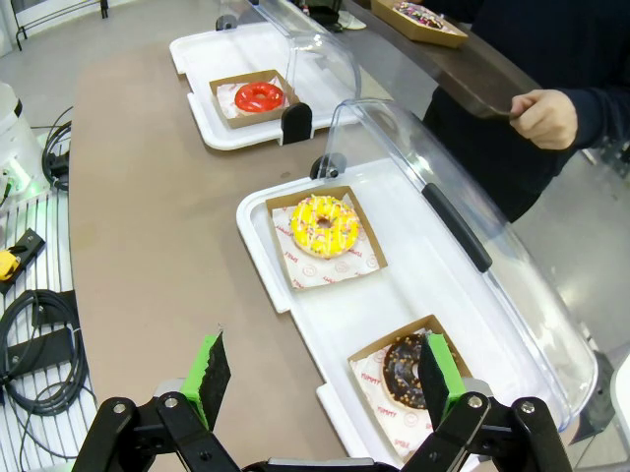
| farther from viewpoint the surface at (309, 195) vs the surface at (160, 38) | the surface at (160, 38) |
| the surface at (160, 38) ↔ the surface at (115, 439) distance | 3120 mm |
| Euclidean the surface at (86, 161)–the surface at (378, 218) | 516 mm |
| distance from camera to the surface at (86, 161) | 534 mm |
